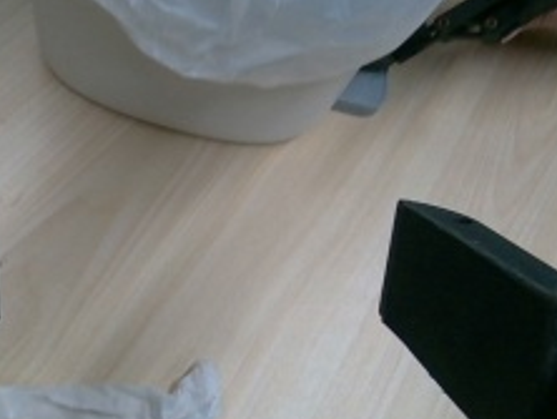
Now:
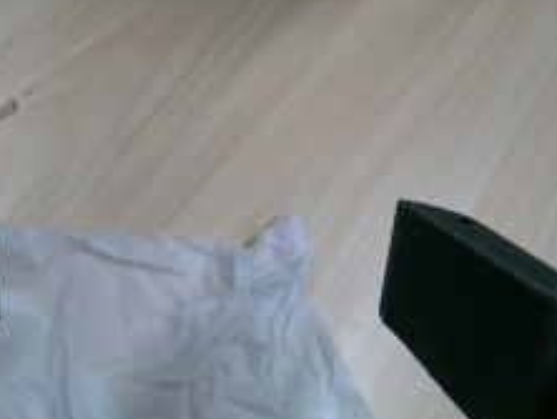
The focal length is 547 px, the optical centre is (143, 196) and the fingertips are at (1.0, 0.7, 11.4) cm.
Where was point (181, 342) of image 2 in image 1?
out of view
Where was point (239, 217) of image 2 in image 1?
[166, 363]
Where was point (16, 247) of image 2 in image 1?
out of view
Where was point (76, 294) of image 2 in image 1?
out of view
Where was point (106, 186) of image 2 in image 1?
[62, 344]
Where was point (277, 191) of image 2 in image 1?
[196, 339]
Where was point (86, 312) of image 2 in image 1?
out of view
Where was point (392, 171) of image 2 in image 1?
[288, 313]
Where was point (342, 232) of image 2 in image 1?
[246, 371]
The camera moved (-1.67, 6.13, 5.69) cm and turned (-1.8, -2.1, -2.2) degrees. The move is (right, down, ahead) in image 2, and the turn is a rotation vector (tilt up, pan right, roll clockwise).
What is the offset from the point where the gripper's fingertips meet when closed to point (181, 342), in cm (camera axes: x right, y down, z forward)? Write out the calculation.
In image 1: out of view, so can't triangulate
Depth by eye ≈ 17.0 cm
Right of the camera = (x - centre x) × depth / focal length = (181 - 143) × 17.0 / 547 = 1.2 cm
Down from the camera = (y - centre y) × depth / focal length = (342 - 196) × 17.0 / 547 = 4.5 cm
From the fingertips = (right, down, depth) - fingertips = (1.2, 4.5, 17.0) - (1.0, 0.7, 11.4) = (0.2, 3.8, 5.6) cm
Would closing now pinch that exact spot? no
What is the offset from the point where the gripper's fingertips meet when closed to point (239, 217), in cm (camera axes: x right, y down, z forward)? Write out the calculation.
In image 1: (166, 363)
Lens distortion: small
Without the rotation = (166, 363) rotated by (1.8, 2.1, 2.2) degrees = (180, 346)
Disparity in y = 346 - 217 = 129 px
Pixels from centre = 346 - 196 = 150 px
Depth = (focal length × move down - pixels from centre × move ahead) / disparity = (547 × 6.13 - 150 × 5.69) / 129 = (3353.11 - 853.5) / 129 = 2499.61 / 129 = 19.4 cm
Right of the camera = (x - centre x) × depth / focal length = (239 - 143) × 19.4 / 547 = 3.4 cm
Down from the camera = (y - centre y) × depth / focal length = (217 - 196) × 19.4 / 547 = 0.7 cm
From the fingertips = (right, down, depth) - fingertips = (3.4, 0.7, 19.4) - (1.0, 0.7, 11.4) = (2.4, 0.0, 8.0) cm
Would closing now pinch that exact spot? no
